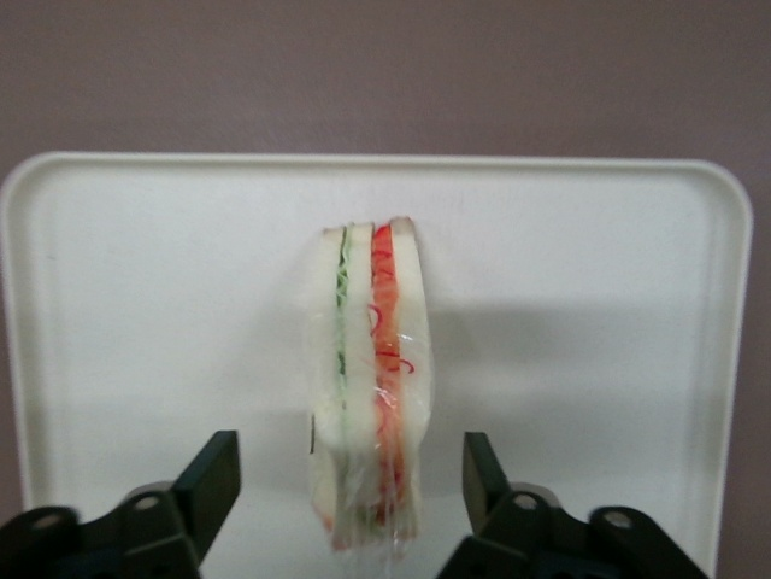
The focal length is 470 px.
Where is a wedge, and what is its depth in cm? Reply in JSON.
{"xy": [368, 363], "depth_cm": 19.4}
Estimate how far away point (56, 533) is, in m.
0.098
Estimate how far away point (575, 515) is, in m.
0.266
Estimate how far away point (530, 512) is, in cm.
10.5
